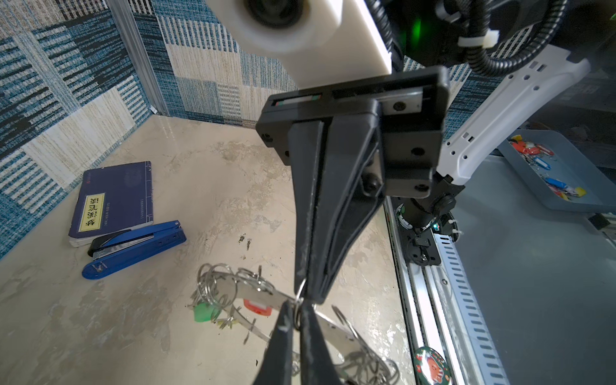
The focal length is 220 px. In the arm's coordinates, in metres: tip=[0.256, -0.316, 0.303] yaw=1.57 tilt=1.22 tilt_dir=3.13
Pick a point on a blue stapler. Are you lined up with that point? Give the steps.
Blue stapler: pixel (116, 250)
Where the gripper would land if it went straight down: (286, 374)
Error right in the picture ~ -0.300 m
Error up in the picture ~ 0.157 m
Picture right, in the arm's axes = (cos(yaw), sin(yaw)) = (cos(1.57), sin(1.57)) = (0.001, 1.000)
Picture up, in the arm's axes = (-sin(yaw), cos(yaw)) = (-1.000, 0.001)
Move = error right * picture right + error up * picture up = -0.300 * (0.001, 1.000) + 0.157 * (-1.000, 0.001) = (-0.157, -0.300) m
New position = tip + move = (0.256, -0.316) + (-0.157, -0.300) = (0.099, -0.616) m
Length of the move = sqrt((-0.157)**2 + (-0.300)**2) = 0.339 m
Lined up (within 0.02 m)? 0.339 >= 0.02, so no
